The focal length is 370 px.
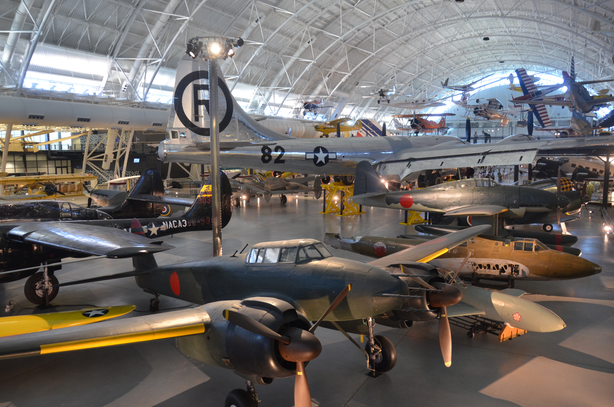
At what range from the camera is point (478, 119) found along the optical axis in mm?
76297

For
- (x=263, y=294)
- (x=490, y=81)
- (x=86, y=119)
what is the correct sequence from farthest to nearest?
(x=490, y=81) → (x=86, y=119) → (x=263, y=294)

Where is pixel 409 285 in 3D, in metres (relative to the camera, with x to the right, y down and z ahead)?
(1.43, 1.15, 5.24)

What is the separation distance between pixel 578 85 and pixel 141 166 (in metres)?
42.5

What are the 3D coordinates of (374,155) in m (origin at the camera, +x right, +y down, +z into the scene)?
(3.15, -2.24, 17.41)

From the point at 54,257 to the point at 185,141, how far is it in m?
5.65

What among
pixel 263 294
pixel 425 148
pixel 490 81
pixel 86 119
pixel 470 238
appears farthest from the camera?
pixel 490 81

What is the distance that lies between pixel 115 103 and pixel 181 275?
28.2 metres

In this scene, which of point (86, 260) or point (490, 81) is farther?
point (490, 81)

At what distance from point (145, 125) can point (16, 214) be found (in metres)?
20.5

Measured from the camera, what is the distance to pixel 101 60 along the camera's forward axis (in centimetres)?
3024

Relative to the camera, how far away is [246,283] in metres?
5.66

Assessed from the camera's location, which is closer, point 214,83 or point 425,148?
point 214,83

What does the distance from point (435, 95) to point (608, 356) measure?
63031 mm

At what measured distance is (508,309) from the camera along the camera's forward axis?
588 centimetres

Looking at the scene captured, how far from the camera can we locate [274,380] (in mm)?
5494

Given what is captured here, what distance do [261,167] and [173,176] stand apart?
31698mm

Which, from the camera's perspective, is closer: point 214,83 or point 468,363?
point 468,363

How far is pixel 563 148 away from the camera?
13.5 meters

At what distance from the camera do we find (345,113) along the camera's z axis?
198ft

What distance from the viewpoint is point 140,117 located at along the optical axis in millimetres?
27853

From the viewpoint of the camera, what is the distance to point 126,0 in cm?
2662

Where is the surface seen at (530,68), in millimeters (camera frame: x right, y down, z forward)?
(37959, -22975, 63489)
